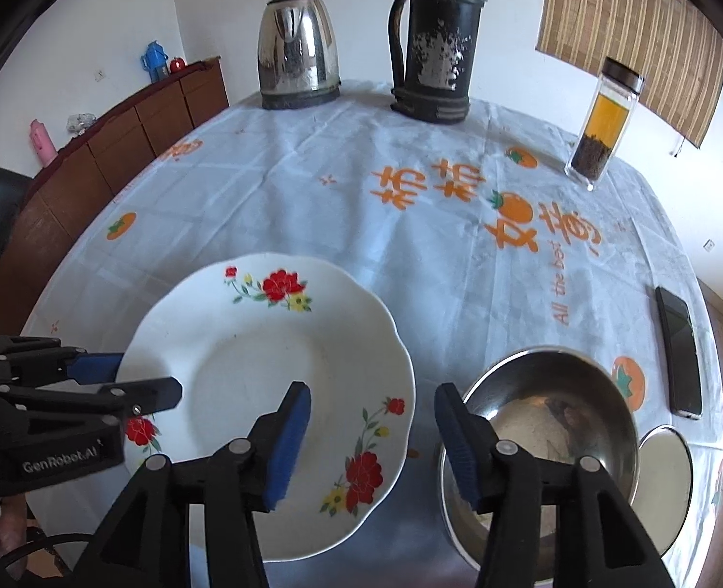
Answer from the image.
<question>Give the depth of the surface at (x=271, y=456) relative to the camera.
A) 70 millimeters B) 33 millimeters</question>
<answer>A) 70 millimeters</answer>
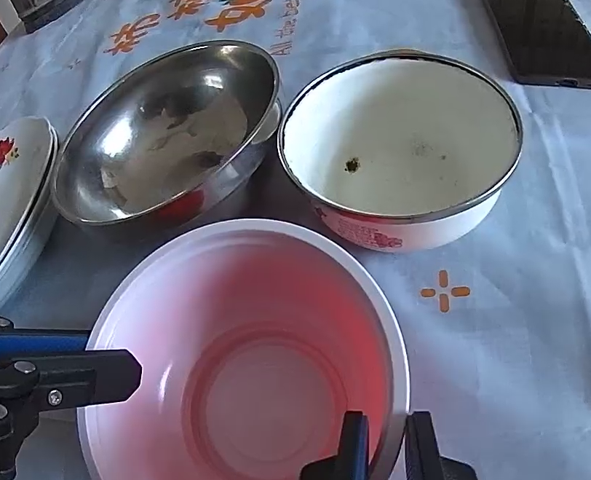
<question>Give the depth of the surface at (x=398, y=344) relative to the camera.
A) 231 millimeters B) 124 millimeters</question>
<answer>B) 124 millimeters</answer>
